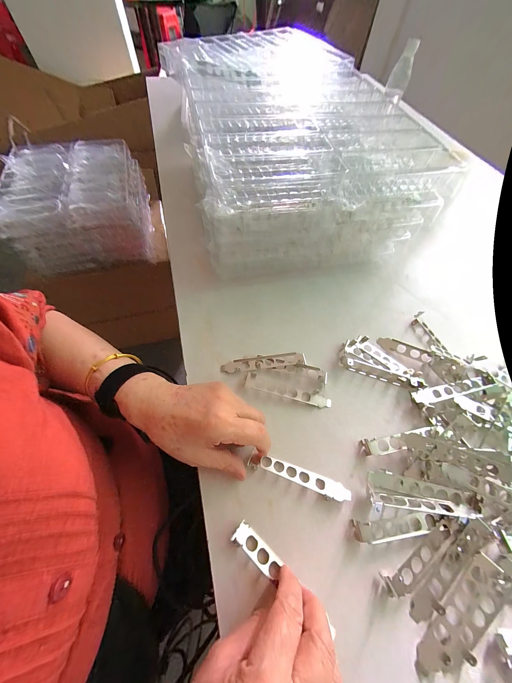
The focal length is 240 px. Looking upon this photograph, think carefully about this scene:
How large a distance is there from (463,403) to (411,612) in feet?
0.770

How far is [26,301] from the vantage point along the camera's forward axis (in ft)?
0.881

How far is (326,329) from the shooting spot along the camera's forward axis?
383 millimetres

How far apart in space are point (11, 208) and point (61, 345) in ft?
1.957

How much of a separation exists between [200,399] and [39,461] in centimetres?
12.5

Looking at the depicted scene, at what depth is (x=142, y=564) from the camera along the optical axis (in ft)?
0.895

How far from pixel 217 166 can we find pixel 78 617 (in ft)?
1.534

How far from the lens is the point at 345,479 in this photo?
276 millimetres

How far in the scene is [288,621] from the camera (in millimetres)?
172

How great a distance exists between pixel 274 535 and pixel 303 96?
3.746 feet

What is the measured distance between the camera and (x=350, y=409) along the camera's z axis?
1.047 feet

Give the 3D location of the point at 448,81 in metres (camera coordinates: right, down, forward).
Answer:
(0.724, -0.969, 0.890)

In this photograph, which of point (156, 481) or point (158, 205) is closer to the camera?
point (156, 481)

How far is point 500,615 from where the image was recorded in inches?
8.65

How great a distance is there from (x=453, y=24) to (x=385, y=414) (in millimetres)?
1254

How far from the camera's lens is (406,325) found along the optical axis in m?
0.387

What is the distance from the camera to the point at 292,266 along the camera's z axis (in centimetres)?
42.6

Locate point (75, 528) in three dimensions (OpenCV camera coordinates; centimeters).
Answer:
(-12.8, 13.4, 16.9)

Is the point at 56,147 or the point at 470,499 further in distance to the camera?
the point at 56,147

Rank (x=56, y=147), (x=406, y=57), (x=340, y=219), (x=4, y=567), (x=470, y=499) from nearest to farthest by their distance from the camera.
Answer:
(x=4, y=567), (x=470, y=499), (x=340, y=219), (x=406, y=57), (x=56, y=147)

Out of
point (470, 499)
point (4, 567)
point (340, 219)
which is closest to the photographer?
point (4, 567)

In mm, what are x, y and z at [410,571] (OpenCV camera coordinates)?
(155, 229, 229)

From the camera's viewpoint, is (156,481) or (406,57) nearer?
(156,481)
